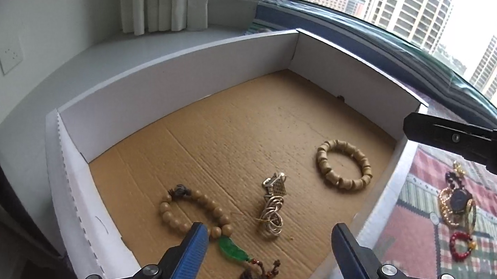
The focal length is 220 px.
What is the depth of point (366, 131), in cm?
37.1
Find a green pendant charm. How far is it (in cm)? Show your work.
Location: (231, 250)
Edge pixels: (218, 239), (244, 262)
Size in pixels = sqrt((244 - 218)**2 + (262 - 239)**2) = 35 px
Actual size ~ 3.4 cm
Distance = focal length * actual size / size in pixels = 220 * 3.4 / 35 = 21.4 cm
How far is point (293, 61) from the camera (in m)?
0.45
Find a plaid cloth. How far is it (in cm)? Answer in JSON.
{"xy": [412, 254], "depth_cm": 23.4}
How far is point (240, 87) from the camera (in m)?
0.38
